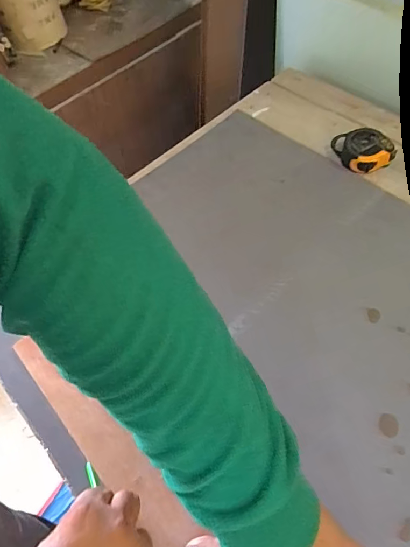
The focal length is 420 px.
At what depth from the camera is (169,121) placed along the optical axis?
3.010 ft

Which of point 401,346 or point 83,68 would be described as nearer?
point 401,346

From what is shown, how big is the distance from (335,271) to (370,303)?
5.6 centimetres

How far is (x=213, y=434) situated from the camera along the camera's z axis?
0.698ft

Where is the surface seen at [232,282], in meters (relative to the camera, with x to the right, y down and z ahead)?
(0.033, 0.011, 0.505)

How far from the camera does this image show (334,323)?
18.89 inches

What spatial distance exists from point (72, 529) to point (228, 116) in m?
0.617

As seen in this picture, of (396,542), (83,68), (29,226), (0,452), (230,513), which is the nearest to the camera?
(29,226)

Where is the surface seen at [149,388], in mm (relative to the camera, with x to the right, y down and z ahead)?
(-26, 54, 197)

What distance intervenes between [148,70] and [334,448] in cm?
74.9

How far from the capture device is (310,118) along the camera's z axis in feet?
2.270

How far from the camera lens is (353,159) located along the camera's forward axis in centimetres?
58.5

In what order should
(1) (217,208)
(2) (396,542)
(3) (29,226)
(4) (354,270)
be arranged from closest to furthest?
(3) (29,226) < (2) (396,542) < (4) (354,270) < (1) (217,208)

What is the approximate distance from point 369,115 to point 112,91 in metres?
0.472

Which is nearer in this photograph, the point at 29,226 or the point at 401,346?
the point at 29,226

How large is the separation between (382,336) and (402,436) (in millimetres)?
106

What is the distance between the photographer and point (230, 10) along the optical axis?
83.7 cm

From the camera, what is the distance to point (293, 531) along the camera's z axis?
0.244 meters

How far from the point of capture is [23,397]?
463 millimetres

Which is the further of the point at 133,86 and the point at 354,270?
the point at 133,86

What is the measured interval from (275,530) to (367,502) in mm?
181

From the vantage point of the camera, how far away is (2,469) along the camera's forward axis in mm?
1162

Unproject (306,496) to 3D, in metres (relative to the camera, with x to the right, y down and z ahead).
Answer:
(0.061, 0.134, 0.252)
